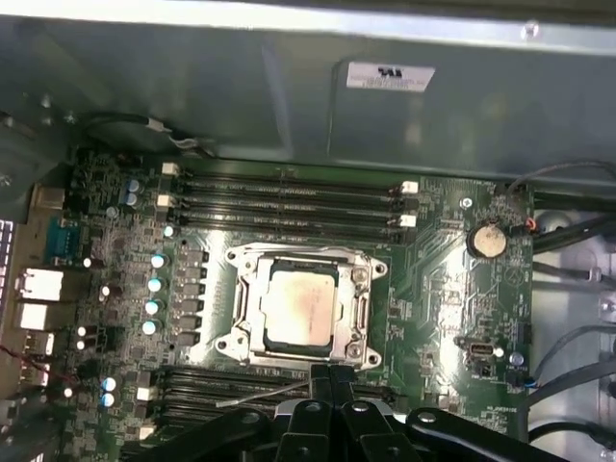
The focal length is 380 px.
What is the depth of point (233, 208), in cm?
24.8
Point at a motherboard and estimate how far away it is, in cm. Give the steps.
Pixel: (236, 273)
Opposite edges: (76, 306), (529, 306)
Size in pixels = 529 - 76 = 453 px
Actual size ≈ 29.1 cm
Distance from the camera = focal length · actual size / size in pixels = 380 · 29.1 / 453 = 24.4 cm
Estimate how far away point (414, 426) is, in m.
0.107
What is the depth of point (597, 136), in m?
0.173
